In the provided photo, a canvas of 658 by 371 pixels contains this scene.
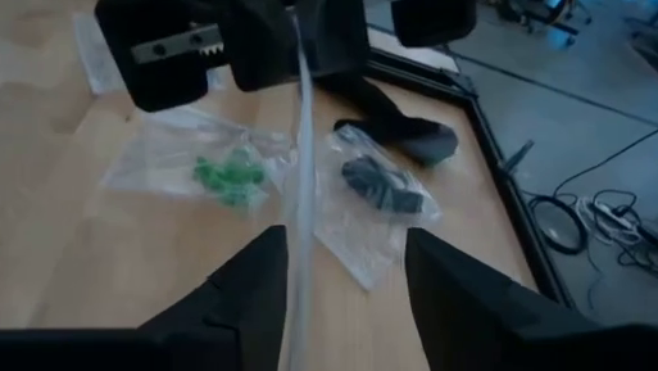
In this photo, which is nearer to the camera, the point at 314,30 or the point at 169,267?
the point at 314,30

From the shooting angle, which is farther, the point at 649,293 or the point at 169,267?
the point at 649,293

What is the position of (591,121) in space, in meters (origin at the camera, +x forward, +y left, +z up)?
(2.894, -1.767, 0.434)

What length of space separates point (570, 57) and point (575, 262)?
264.3 centimetres

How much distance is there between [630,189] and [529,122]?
63.5cm

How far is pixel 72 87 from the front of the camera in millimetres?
420

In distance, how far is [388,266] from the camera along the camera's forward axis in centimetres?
42.6

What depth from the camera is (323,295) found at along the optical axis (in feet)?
1.228

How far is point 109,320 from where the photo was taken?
29.2cm

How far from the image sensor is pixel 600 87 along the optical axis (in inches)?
134.74

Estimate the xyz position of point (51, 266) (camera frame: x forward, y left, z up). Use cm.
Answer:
(29.9, 20.8, -6.1)

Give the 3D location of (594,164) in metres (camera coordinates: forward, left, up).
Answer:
(2.446, -1.503, 0.118)

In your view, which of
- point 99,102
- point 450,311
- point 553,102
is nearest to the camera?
point 450,311

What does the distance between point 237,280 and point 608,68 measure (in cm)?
465.1

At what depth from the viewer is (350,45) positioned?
8.10 inches

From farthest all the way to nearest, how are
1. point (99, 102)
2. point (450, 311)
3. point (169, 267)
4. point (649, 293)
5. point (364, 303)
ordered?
point (649, 293)
point (99, 102)
point (364, 303)
point (169, 267)
point (450, 311)

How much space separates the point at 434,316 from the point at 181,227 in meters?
0.314

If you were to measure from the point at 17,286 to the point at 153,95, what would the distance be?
184 millimetres

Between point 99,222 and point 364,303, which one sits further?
point 364,303

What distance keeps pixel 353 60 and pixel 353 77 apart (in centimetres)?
38.7

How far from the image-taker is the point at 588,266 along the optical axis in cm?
177.9

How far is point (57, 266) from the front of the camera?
0.301m

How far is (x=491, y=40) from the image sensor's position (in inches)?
130.32
